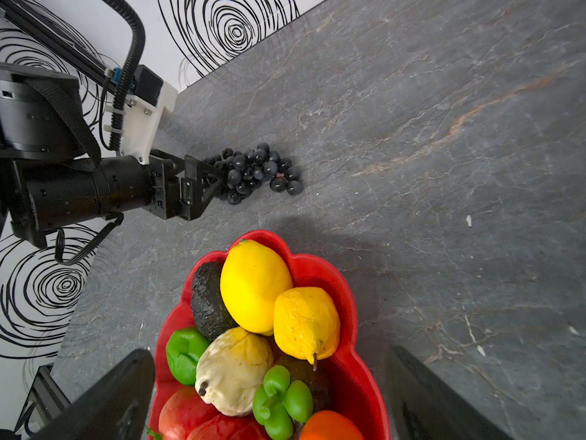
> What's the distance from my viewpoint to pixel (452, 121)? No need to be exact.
25 cm
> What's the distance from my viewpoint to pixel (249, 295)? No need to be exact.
21 cm
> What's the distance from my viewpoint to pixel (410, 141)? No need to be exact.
26 cm
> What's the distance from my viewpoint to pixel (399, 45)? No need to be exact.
31 cm
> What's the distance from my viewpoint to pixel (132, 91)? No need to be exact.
24 cm
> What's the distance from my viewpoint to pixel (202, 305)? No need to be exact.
25 cm
